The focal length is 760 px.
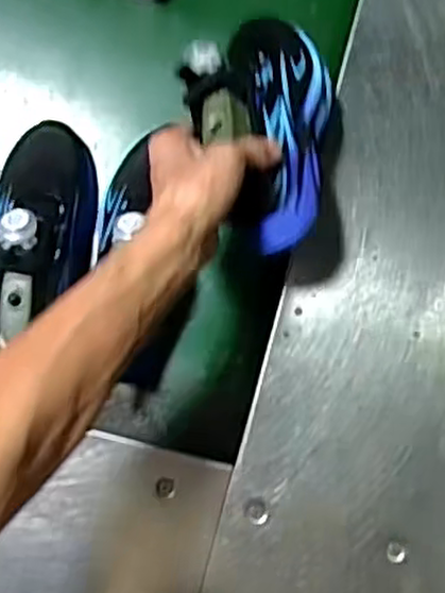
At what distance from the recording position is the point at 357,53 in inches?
28.25

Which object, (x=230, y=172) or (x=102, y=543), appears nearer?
(x=230, y=172)

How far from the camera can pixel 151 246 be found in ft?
1.535

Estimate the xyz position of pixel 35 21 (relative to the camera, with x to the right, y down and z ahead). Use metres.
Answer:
(-0.180, -0.264, 0.739)

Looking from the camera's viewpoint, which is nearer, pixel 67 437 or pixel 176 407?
pixel 67 437

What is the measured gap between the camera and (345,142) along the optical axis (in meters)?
0.706

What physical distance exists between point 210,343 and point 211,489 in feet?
0.441

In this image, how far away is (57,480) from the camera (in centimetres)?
67.9

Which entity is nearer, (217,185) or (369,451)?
(217,185)

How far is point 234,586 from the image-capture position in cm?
69.1

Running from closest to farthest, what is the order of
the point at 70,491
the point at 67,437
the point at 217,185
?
the point at 67,437 < the point at 217,185 < the point at 70,491

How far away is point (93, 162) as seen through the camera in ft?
2.396

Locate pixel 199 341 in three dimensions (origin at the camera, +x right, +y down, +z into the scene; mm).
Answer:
(-22, 43, 721)

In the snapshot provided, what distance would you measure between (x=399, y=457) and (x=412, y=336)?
0.112 metres

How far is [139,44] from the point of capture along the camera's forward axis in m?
0.754

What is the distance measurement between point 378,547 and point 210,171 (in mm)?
398

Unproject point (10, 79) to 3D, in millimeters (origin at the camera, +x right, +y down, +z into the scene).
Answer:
(-204, -208, 735)

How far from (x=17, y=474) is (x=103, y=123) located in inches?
17.39

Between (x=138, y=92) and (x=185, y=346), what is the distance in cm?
25.6

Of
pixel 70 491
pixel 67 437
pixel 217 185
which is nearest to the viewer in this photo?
pixel 67 437

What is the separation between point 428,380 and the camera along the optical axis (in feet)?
2.309

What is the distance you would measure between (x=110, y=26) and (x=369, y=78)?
254mm

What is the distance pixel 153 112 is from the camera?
0.762m
